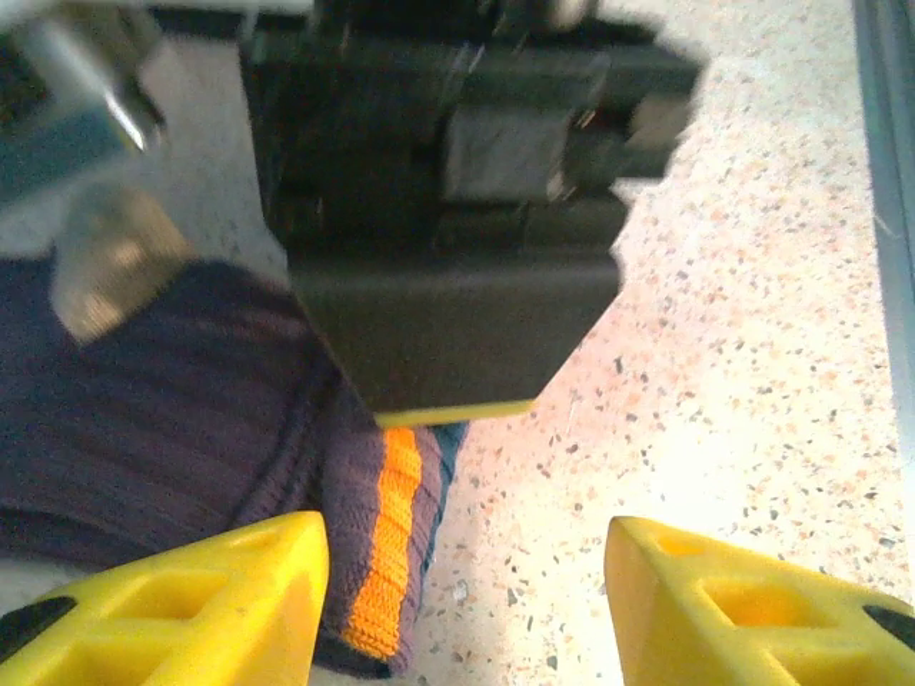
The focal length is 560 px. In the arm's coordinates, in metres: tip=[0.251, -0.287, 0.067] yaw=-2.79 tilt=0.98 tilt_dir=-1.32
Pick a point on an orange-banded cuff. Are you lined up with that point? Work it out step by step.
Orange-banded cuff: pixel (383, 549)
Where the gripper would land if lowered straight down: (431, 582)
Error right in the image ≈ -0.013 m
Error up in the image ≈ 0.002 m
Image right, in the arm's axes = (cos(yaw), sin(yaw)) = (cos(-2.79), sin(-2.79)) = (-0.939, -0.344)
Image up, in the arm's axes = (-sin(yaw), cos(yaw)) = (0.344, -0.939)
Move = error right × image right + error up × image up = -0.013 × (-0.939, -0.344) + 0.002 × (0.344, -0.939) = (0.013, 0.003) m
Target = tip + move = (0.251, -0.287) + (0.013, 0.003) = (0.264, -0.284) m
Distance to move = √(0.013² + 0.003²) = 0.013 m
Lined up (within 0.02 m)? 0.013 < 0.02, so yes
